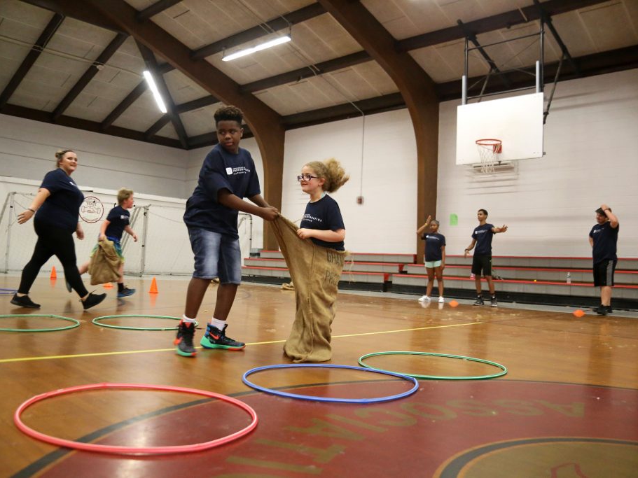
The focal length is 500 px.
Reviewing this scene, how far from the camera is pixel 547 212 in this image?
11.9 meters

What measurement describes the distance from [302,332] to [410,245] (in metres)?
11.3

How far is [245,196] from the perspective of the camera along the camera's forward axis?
3.83 meters

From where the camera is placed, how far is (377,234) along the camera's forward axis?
1519 cm

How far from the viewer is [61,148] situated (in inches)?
741

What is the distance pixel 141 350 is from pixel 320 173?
1.74 meters

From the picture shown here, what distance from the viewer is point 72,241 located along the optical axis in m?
5.26

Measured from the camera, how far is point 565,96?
1179cm

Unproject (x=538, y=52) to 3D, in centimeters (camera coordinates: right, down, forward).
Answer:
(507, -431, 1133)

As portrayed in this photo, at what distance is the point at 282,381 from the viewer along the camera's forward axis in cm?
272

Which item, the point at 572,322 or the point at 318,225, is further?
the point at 572,322

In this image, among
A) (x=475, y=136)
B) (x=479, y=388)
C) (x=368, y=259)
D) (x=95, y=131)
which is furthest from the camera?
(x=95, y=131)

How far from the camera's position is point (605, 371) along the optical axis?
10.9 ft

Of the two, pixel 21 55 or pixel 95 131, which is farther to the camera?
pixel 95 131

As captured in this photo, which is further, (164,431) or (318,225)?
(318,225)

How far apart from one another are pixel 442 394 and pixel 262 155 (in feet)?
50.3

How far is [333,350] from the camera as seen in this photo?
381 centimetres

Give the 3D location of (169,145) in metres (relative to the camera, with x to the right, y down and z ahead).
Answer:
(-6.42, -4.01, 21.62)

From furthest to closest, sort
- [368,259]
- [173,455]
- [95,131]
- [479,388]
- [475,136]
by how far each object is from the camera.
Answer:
[95,131], [368,259], [475,136], [479,388], [173,455]

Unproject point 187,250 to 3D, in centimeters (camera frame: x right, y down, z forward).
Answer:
(-488, 44, 1860)

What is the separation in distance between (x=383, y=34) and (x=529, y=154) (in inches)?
184

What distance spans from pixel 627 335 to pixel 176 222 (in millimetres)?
15787

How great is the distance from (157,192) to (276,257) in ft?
24.8
